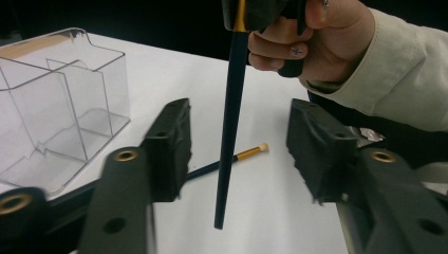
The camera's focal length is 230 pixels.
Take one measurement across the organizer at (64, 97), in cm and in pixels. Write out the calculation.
Real span: about 15.4 cm
Edges: (64, 30), (64, 185)
Span in pixels = 185 - 30 = 155 px
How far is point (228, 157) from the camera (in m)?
0.113
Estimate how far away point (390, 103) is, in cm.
25.6
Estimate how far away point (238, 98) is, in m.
0.098
